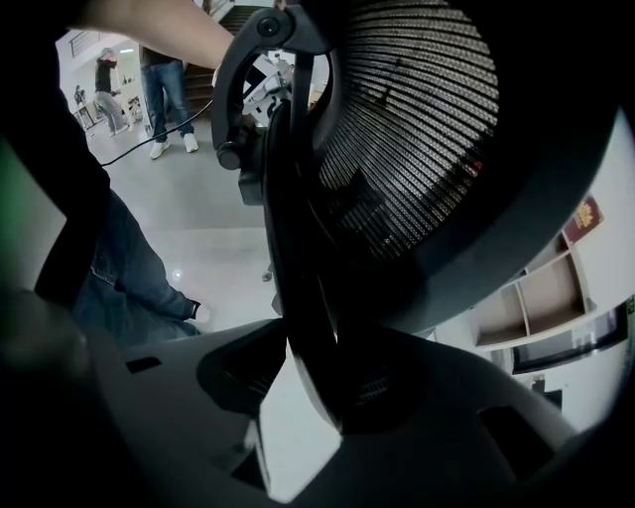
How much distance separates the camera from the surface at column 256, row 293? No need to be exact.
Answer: around 994 mm
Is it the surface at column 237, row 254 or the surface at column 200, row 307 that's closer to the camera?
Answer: the surface at column 200, row 307
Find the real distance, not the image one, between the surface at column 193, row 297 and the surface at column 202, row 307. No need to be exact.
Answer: around 114 mm
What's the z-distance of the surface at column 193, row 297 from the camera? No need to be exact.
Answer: around 855 mm
